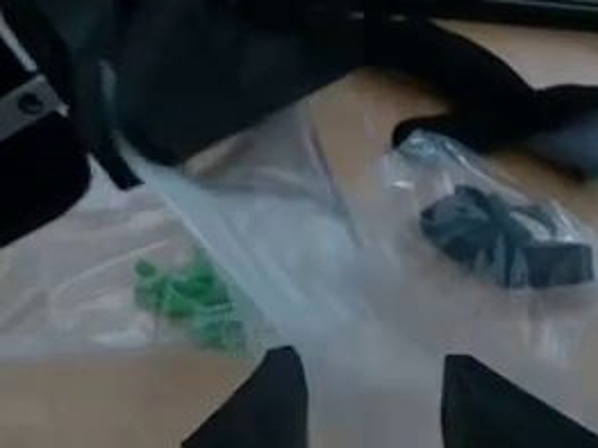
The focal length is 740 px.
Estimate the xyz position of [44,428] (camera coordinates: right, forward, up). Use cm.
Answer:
(-11.5, 32.8, -9.2)

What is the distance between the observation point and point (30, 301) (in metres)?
0.372

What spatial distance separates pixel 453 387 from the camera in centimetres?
9.5

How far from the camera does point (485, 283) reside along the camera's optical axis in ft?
1.369

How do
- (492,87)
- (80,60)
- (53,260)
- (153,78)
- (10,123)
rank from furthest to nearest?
(492,87)
(53,260)
(10,123)
(80,60)
(153,78)

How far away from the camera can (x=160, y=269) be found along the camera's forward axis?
15.44 inches

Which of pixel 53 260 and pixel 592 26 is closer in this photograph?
pixel 53 260

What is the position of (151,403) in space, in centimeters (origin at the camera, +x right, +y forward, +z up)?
(-6.9, 34.3, -8.4)

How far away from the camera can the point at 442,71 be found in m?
0.519

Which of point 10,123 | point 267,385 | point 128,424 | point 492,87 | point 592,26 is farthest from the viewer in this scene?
point 592,26

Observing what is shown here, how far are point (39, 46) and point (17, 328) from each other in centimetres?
22.1

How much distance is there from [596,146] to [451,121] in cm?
9.3

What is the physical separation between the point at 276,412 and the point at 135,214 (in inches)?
13.77

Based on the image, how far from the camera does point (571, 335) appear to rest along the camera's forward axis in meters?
0.401

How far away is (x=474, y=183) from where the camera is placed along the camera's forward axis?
44.6cm

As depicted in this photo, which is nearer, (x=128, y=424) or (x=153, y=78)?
(x=153, y=78)

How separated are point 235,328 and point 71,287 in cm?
8.8

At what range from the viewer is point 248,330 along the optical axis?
369mm

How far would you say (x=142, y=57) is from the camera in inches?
5.29

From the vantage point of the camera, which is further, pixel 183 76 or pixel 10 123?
pixel 10 123

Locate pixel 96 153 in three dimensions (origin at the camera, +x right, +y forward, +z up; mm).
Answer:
(-34, 125, 12)

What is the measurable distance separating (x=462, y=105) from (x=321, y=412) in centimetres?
25.6

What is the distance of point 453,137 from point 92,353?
26.7 cm
